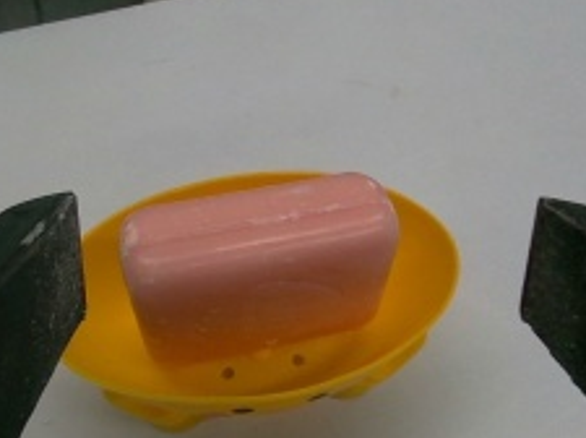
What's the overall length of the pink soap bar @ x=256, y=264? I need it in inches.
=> 2.9
